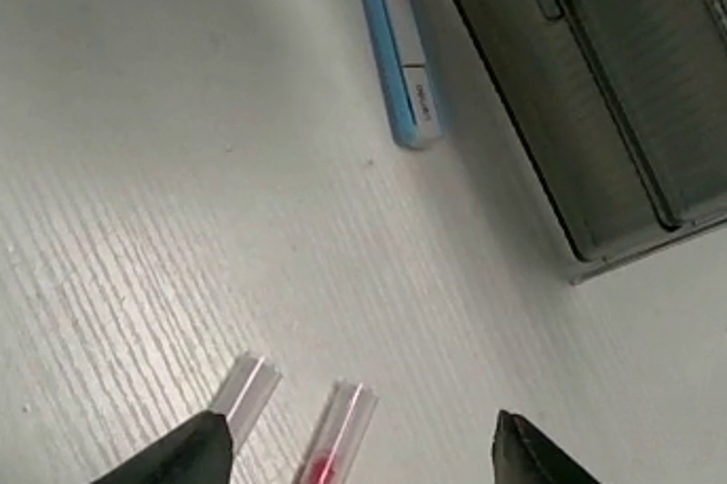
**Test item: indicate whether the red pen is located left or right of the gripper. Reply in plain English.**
It's left for the red pen.

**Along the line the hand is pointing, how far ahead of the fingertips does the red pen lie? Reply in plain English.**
Still 8.5 cm.

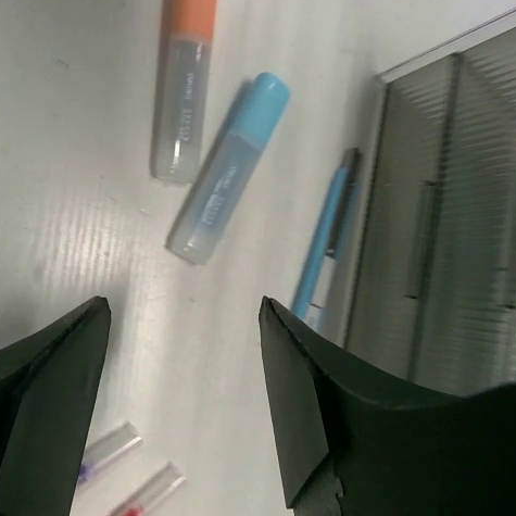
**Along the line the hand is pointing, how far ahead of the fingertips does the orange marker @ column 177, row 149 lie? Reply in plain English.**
Still 10.7 cm.

